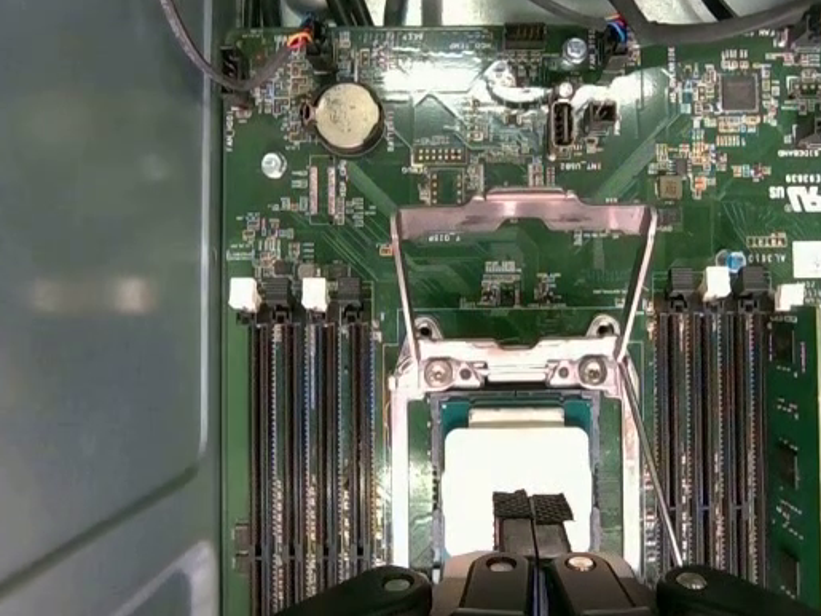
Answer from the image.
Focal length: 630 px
Can you estimate how wide the coin battery actually is? I need it in centimeters. Leave out the unit.
2.1
Give the depth of the coin battery relative to the camera. I need it in centimeters. Leave out the unit.
19.1
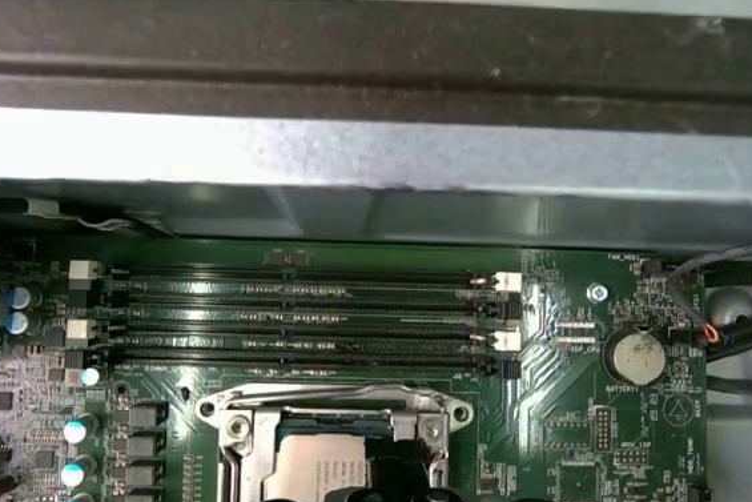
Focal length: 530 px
Can you estimate how wide the round coin battery actually is? I need it in centimeters. Leave out the unit.
2.3
Give the depth of the cpu relative to the camera. I need it in centimeters. Leave out the unit.
18.6
